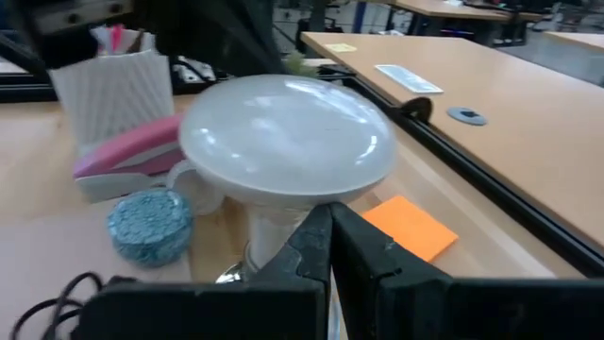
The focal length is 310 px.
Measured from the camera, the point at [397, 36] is 113 cm away.
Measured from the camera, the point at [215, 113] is 13 cm away.
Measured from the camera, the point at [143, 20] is 17 cm away.
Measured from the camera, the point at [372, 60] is 82 cm away.
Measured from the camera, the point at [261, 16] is 18 cm away.
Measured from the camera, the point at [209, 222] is 30 cm away.
